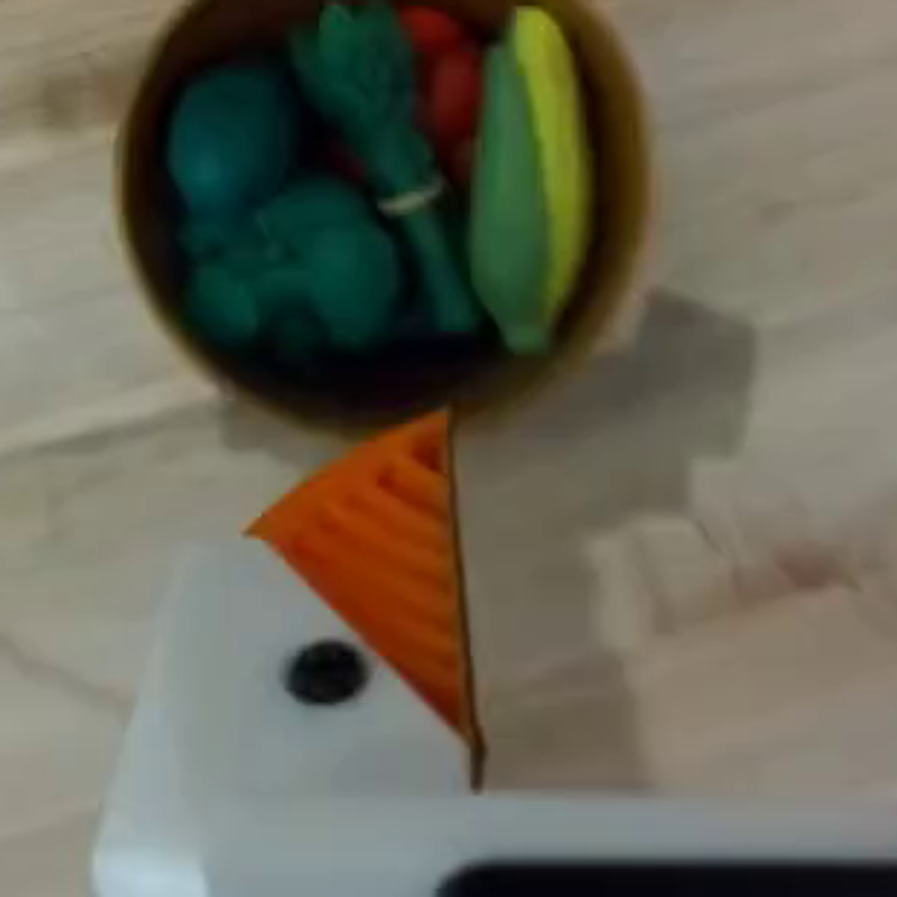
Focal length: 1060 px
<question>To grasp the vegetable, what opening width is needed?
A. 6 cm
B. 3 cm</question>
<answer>B</answer>
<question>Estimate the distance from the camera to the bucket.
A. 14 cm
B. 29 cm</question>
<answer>B</answer>
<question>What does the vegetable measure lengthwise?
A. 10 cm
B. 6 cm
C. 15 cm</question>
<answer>A</answer>
